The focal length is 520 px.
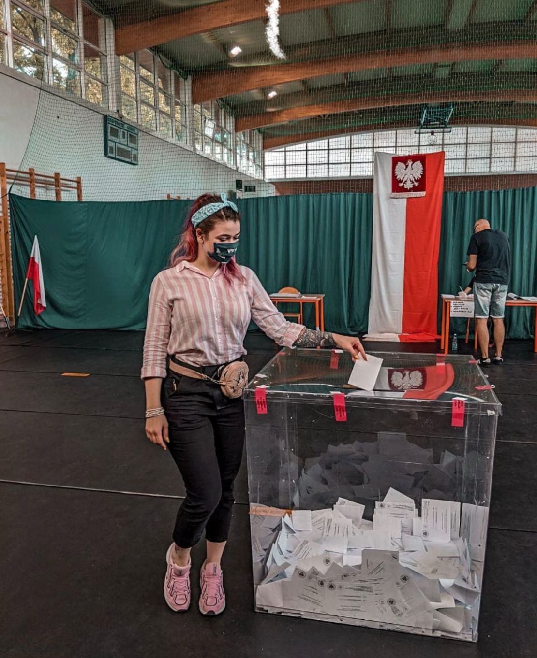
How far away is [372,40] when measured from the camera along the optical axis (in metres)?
9.62

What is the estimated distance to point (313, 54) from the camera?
9992mm

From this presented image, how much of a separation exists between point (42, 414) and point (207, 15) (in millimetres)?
7228

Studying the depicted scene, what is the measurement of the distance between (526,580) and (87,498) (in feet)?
5.95

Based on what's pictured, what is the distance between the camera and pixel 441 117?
12586mm

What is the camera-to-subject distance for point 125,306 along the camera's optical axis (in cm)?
729

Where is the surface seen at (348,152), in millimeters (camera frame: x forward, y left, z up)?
(15539, -2372, 5256)

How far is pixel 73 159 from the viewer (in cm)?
828

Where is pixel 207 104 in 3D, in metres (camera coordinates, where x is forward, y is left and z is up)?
(12.68, 1.48, 5.47)

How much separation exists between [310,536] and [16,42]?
8023 mm

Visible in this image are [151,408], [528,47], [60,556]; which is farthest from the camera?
[528,47]

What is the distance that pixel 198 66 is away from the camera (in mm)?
11289

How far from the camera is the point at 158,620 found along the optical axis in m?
1.61

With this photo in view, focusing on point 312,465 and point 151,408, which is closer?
point 151,408

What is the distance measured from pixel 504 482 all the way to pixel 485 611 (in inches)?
39.3

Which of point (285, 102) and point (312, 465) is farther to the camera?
point (285, 102)

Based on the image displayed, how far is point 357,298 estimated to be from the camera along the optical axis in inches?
271

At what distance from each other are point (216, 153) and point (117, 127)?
450 cm

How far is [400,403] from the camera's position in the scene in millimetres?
1480

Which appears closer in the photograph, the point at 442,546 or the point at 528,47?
the point at 442,546

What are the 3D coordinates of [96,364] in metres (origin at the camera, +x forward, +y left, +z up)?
(5.12, 1.68, -0.35)

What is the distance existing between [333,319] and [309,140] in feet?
31.9

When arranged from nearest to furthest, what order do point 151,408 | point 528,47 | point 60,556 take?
point 151,408 → point 60,556 → point 528,47
